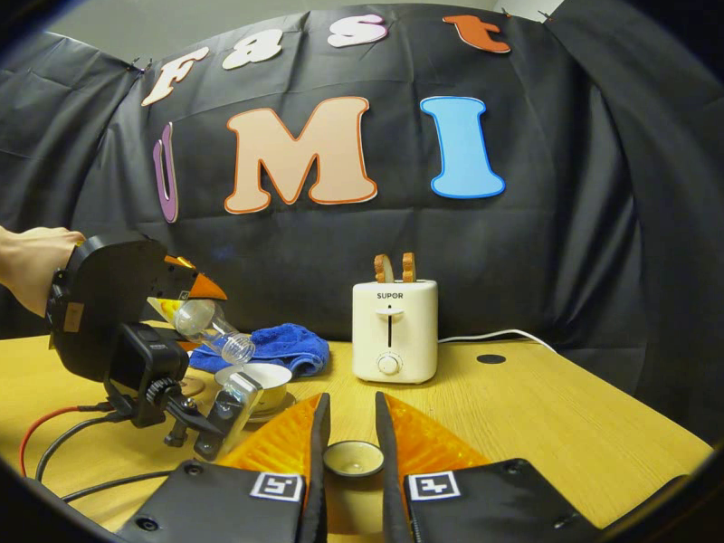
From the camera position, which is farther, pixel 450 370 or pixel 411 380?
pixel 450 370

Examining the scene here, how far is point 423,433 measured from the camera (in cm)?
9.6

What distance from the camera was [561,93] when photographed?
1.577ft

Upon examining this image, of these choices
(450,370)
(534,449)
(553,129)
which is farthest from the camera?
(553,129)

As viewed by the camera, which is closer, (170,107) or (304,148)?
(304,148)

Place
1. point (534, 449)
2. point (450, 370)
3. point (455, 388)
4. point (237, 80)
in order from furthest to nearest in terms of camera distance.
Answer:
point (237, 80), point (450, 370), point (455, 388), point (534, 449)

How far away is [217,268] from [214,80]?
0.730 m

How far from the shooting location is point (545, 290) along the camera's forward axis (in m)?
0.549

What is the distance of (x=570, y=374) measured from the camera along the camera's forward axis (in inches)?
13.70

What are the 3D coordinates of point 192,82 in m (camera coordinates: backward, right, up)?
(-0.679, -0.606, 0.772)

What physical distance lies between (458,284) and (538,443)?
431 mm

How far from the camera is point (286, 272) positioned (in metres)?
0.672

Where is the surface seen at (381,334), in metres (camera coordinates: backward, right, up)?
(-0.401, 0.028, -0.102)

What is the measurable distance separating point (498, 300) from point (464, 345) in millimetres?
135

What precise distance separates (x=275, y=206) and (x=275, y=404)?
517 millimetres

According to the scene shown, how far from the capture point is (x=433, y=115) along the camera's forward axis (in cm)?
57.3

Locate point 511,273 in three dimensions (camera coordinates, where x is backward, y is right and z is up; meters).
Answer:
(-0.563, 0.324, -0.006)

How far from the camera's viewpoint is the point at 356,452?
0.337 ft

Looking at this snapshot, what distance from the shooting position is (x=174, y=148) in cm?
68.9

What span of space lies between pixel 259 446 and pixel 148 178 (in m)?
1.024

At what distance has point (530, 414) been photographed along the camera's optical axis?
262 mm

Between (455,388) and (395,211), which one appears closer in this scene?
(455,388)

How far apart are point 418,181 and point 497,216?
0.632 feet
